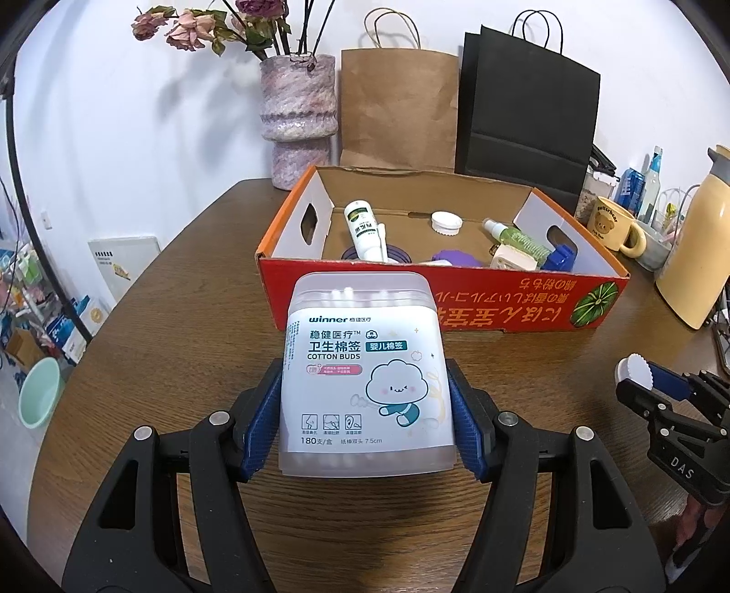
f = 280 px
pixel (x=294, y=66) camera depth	12.0 in.
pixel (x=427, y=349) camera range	3.9 in.
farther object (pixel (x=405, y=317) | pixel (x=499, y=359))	Pixel (x=499, y=359).
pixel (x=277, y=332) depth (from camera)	8.4 in.
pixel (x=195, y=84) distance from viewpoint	15.7 in.
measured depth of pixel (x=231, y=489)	1.8 in.
